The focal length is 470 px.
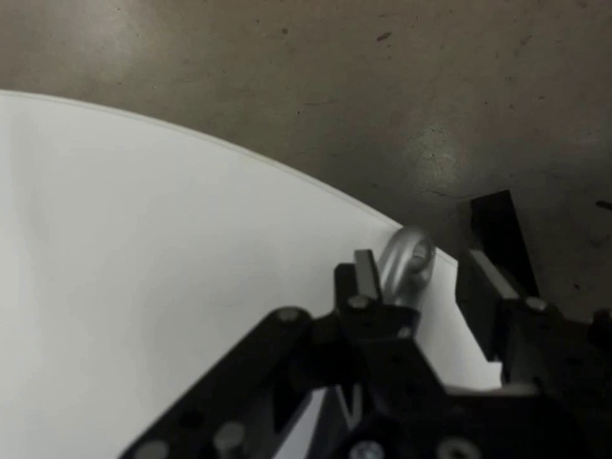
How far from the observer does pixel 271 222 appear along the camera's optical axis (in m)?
0.212

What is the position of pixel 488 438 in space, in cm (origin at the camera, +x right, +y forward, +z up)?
(3.2, 8.2, -3.7)

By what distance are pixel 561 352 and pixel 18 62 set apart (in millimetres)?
1248

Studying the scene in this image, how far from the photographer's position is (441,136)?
938 mm

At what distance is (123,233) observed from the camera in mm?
221

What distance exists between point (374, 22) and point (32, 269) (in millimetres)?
897

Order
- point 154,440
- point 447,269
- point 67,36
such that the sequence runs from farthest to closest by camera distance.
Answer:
1. point 67,36
2. point 447,269
3. point 154,440

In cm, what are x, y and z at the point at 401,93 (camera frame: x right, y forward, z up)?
(19.7, 94.9, 27.9)

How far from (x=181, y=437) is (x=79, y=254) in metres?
0.164

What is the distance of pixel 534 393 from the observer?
96 mm

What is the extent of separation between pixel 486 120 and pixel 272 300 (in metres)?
0.847

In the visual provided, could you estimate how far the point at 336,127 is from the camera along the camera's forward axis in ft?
3.169

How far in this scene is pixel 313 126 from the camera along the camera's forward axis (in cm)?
97.2

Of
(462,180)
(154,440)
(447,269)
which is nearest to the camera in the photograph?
(154,440)

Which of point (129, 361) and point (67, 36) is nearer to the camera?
point (129, 361)

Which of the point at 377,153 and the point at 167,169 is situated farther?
the point at 377,153

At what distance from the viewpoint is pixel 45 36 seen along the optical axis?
41.61 inches

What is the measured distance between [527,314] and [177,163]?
6.30 inches

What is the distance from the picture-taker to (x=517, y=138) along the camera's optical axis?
0.920 meters

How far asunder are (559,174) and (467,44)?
32.1cm

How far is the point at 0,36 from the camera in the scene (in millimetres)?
1071

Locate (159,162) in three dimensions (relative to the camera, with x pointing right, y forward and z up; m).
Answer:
(-0.067, 0.218, 0.031)

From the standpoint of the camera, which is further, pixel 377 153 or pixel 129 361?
pixel 377 153
